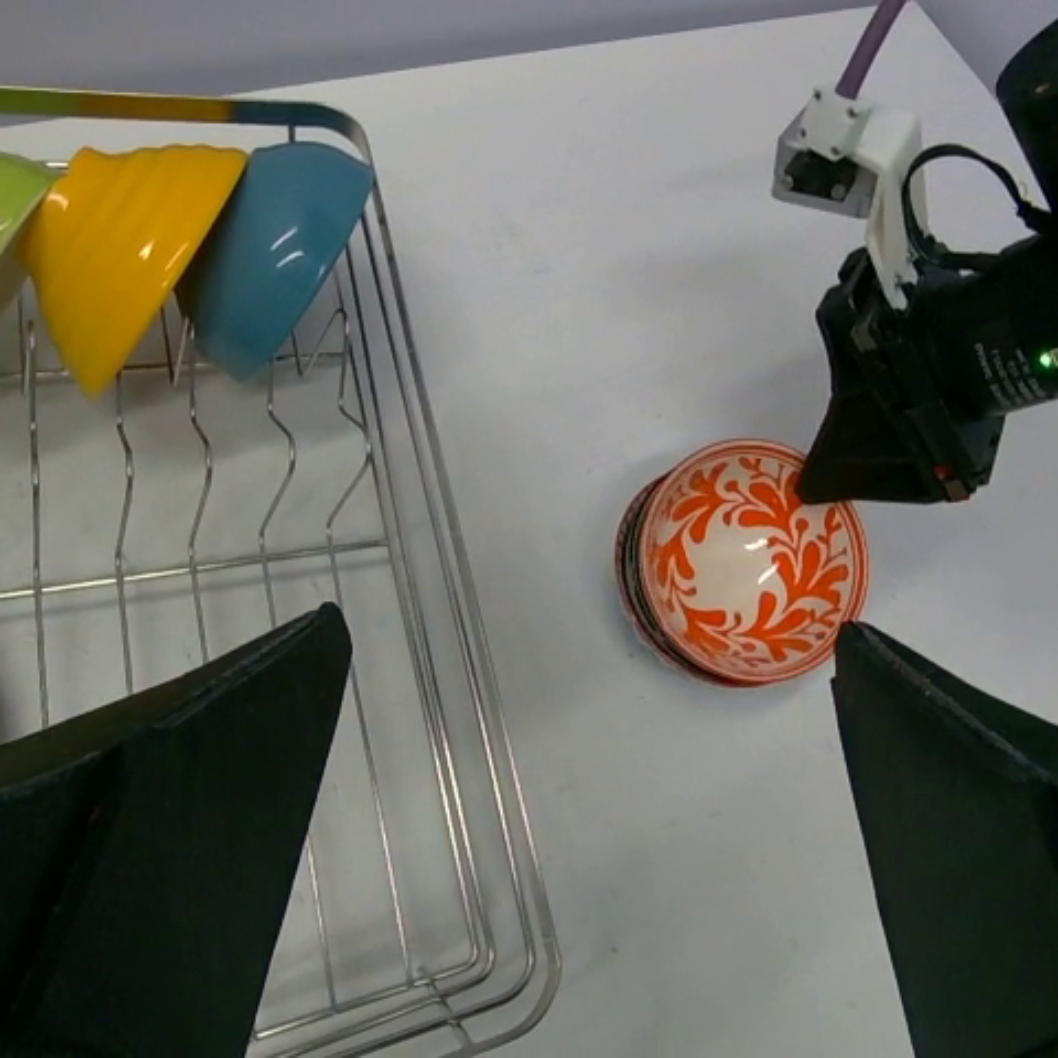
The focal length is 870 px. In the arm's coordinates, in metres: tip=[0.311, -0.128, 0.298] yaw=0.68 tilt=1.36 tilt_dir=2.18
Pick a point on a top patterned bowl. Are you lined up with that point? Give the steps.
Top patterned bowl: pixel (750, 574)
Spot straight below the gripper: (422, 841)
Gap right in the image: about 0.132 m
Gap up in the image: about 0.119 m
Image right, in the arm's axes = (cos(yaw), sin(yaw)) = (cos(0.68), sin(0.68)) = (0.778, 0.629)
Image up, in the arm's axes = (-sin(yaw), cos(yaw)) = (-0.629, 0.778)
Move = gap right * image right + gap up * image up = 0.132 * (0.778, 0.629) + 0.119 * (-0.629, 0.778) = (0.028, 0.176) m
New position = tip + move = (0.311, -0.128) + (0.028, 0.176) = (0.339, 0.048) m
Length of the move = sqrt(0.028^2 + 0.176^2) = 0.178 m
Lined up (within 0.02 m)? 0.178 >= 0.02, so no
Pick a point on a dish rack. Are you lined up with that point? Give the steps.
Dish rack: pixel (120, 538)
Spot straight below the gripper: (422, 841)
Gap right in the image: about -0.156 m
Gap up in the image: about 0.125 m
Image right, in the arm's axes = (cos(yaw), sin(yaw)) = (cos(0.68), sin(0.68)) = (0.778, 0.629)
Image up, in the arm's axes = (-sin(yaw), cos(yaw)) = (-0.629, 0.778)
Move = gap right * image right + gap up * image up = -0.156 * (0.778, 0.629) + 0.125 * (-0.629, 0.778) = (-0.200, -0.001) m
New position = tip + move = (0.311, -0.128) + (-0.200, -0.001) = (0.111, -0.129) m
Length of the move = sqrt((-0.200)^2 + (-0.001)^2) = 0.200 m
Lined up (within 0.02 m)? 0.200 >= 0.02, so no
